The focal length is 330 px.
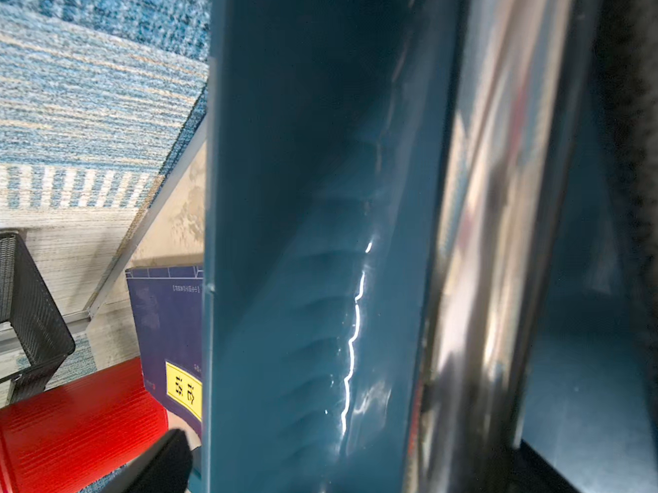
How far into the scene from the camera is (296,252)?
5.02 inches

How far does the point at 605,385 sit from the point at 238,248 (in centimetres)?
12.5

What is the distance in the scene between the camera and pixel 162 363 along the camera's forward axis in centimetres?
33.5

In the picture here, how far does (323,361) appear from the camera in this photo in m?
0.158

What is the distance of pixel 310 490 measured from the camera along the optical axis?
0.181 metres

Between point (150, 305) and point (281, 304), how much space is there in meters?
0.267

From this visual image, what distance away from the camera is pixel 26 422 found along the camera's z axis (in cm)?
32.5

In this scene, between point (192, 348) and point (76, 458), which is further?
point (76, 458)

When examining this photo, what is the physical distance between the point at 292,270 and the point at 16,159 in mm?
255

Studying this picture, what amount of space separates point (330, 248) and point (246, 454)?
0.094 meters

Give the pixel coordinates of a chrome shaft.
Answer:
(486, 226)

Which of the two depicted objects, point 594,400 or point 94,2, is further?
point 94,2

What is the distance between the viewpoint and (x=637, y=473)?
3.90 inches

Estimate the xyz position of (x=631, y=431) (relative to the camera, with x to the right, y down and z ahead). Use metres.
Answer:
(0.094, 0.054, 0.099)

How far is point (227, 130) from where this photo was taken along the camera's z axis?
0.096 m

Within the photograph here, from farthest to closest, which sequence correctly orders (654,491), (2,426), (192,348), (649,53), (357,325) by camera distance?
(2,426)
(192,348)
(357,325)
(654,491)
(649,53)

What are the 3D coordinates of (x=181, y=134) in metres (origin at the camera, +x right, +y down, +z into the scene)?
(-0.123, -0.088, 0.289)

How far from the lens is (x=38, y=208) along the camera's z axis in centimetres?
31.4
